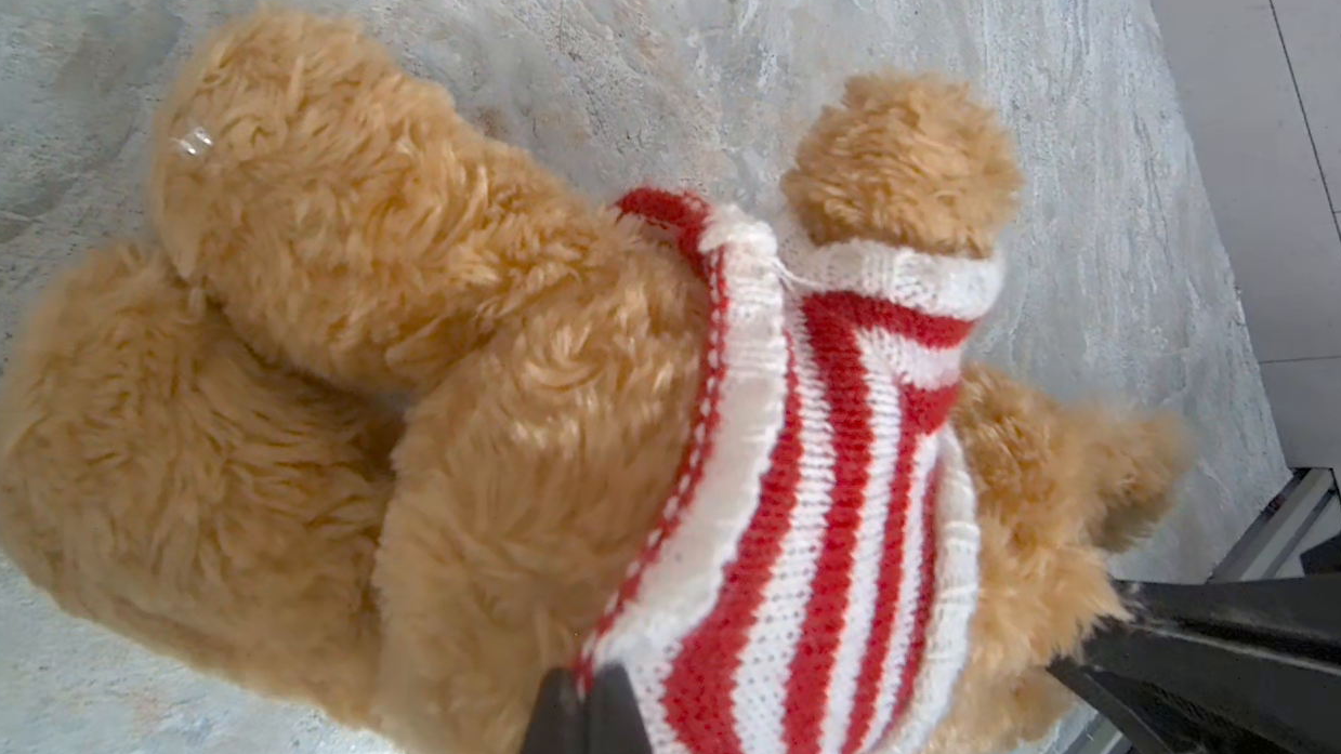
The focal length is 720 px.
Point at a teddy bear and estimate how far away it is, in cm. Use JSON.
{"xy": [261, 465], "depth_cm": 13.5}
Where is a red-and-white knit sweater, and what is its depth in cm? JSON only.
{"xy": [787, 618], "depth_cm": 10.9}
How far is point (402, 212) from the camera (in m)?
0.13
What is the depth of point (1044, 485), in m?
0.17
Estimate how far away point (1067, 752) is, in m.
0.35
